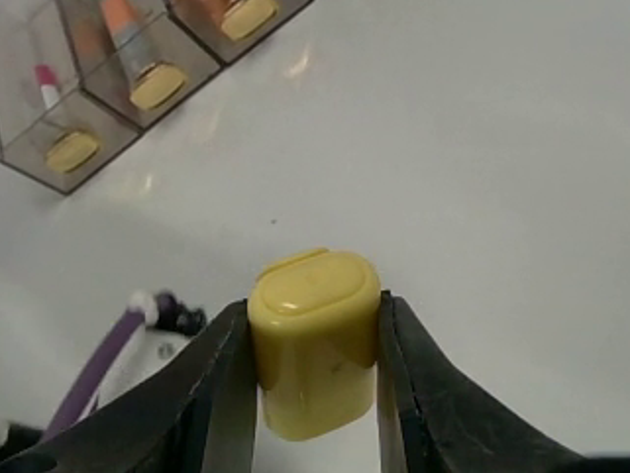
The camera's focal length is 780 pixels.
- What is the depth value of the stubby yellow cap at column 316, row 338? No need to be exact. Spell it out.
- one hundred thirty-three millimetres
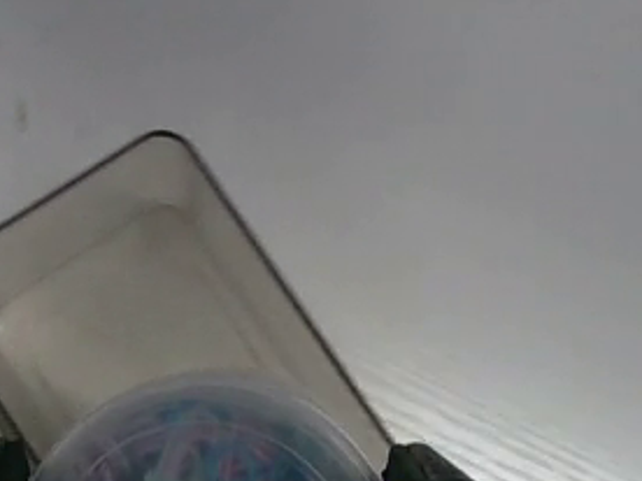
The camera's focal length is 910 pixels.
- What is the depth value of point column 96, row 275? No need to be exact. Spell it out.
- two hundred eighty-two millimetres
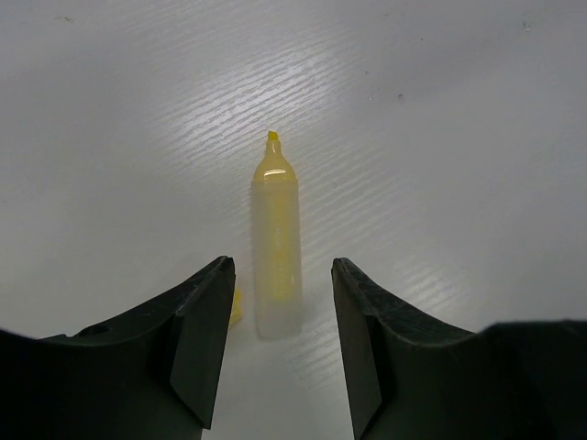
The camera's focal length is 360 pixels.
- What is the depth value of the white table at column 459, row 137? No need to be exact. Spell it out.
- two hundred four millimetres
